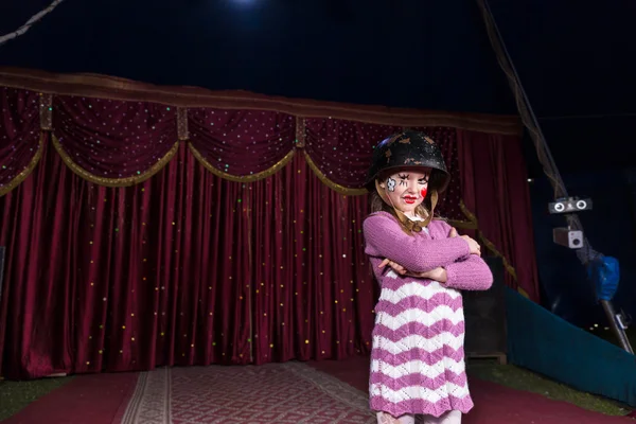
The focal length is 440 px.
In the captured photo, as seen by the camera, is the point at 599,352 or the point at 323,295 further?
the point at 323,295

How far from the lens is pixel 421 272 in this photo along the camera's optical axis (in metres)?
1.09

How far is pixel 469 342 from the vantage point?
349 centimetres

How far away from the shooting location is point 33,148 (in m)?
3.63

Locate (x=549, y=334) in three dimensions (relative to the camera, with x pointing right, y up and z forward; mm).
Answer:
(1588, -839, 2986)

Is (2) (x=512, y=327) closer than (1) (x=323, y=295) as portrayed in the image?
Yes

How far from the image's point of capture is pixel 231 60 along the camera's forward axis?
151 inches

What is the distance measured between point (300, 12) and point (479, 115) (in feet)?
8.35

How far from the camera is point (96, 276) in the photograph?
147 inches

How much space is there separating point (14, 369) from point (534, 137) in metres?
4.72

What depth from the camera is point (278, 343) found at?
4125 mm

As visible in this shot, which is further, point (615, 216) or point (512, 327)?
point (615, 216)

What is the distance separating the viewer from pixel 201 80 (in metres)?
4.07

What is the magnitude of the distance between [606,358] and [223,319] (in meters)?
2.93

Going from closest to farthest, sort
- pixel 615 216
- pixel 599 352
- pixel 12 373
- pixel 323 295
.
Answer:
pixel 599 352 → pixel 12 373 → pixel 323 295 → pixel 615 216

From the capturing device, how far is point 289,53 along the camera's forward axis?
3729mm

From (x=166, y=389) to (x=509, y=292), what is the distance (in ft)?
8.77

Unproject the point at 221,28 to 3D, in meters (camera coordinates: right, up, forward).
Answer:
(-0.76, 1.45, 3.44)

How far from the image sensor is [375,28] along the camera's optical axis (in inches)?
139

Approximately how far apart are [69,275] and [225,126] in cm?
188

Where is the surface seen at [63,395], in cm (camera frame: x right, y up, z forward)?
(-171, -123, 292)

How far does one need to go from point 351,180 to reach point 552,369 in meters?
2.41

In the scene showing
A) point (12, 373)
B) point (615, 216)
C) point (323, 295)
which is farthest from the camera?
point (615, 216)
